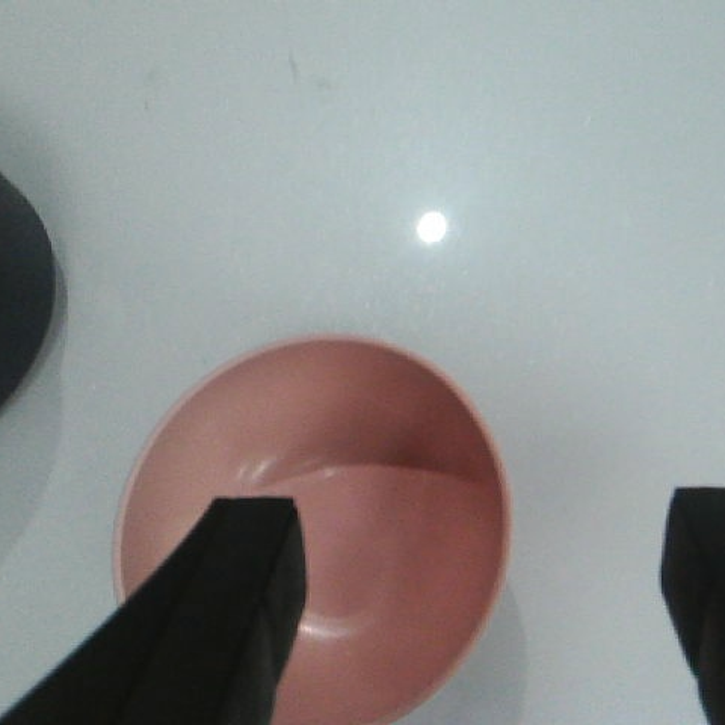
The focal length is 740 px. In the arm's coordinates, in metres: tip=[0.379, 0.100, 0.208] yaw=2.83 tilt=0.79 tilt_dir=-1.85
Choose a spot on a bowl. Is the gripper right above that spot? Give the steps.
Bowl: pixel (346, 426)
Going straight down, the gripper lands at: (503, 632)
Error right in the image ≈ -0.057 m
Error up in the image ≈ 0.072 m
Image right, in the arm's axes = (cos(yaw), sin(yaw)) = (cos(2.83), sin(2.83)) = (-0.952, 0.307)
Image up, in the arm's axes = (-sin(yaw), cos(yaw)) = (-0.307, -0.952)
Move = error right × image right + error up × image up = -0.057 × (-0.952, 0.307) + 0.072 × (-0.307, -0.952) = (0.032, -0.086) m
Goal = tip + move = (0.379, 0.100) + (0.032, -0.086) = (0.411, 0.014) m
Distance to move = √(0.032² + (-0.086)²) = 0.092 m
Lined up (within 0.02 m)? 0.092 ≥ 0.02, so no
